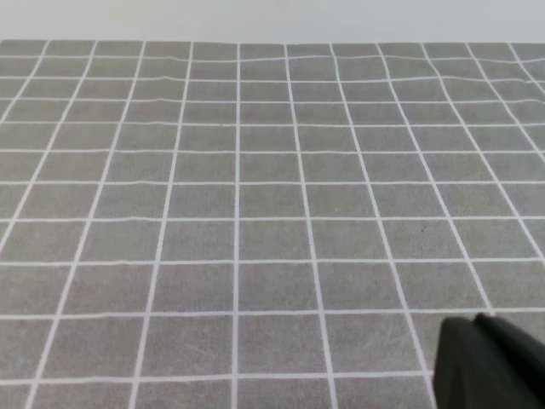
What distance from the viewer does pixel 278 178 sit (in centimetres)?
39.4

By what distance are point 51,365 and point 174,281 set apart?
8.1 cm

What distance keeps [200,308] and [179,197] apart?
0.334 feet

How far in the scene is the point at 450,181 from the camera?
39.8cm

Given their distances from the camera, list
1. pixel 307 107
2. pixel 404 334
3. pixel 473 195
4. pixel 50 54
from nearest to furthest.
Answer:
pixel 404 334, pixel 473 195, pixel 307 107, pixel 50 54

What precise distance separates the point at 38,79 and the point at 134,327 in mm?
309

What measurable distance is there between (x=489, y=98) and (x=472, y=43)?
0.395ft

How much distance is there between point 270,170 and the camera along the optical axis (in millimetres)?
401

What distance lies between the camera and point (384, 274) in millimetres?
325

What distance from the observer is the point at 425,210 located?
37.2cm

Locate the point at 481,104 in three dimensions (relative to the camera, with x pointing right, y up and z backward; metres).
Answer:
(0.203, 0.108, -0.486)

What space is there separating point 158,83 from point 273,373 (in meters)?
0.32

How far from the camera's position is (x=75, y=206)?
360 mm

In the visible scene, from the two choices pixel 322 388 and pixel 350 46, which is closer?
pixel 322 388

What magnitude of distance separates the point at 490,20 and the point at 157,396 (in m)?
0.52

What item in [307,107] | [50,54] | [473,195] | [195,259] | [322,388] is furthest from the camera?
[50,54]

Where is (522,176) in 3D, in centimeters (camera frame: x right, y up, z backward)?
(20.0, 3.3, -40.4)

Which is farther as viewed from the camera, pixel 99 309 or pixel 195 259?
pixel 195 259

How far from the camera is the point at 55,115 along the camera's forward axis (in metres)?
0.45

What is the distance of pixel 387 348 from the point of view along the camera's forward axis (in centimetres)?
28.5

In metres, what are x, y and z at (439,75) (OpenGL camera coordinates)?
(0.178, 0.146, -0.526)

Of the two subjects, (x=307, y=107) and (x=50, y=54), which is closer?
(x=307, y=107)

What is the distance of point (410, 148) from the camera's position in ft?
1.41
